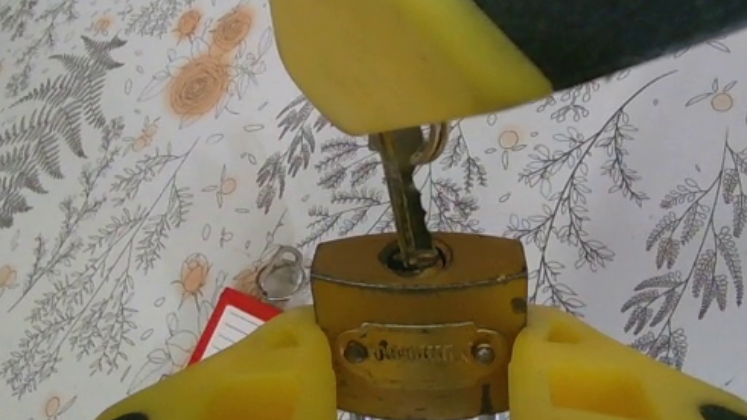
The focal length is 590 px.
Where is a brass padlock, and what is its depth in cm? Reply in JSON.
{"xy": [422, 340], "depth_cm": 8.3}
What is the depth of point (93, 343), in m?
0.293
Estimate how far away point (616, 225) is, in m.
0.235
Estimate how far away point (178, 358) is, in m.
0.273
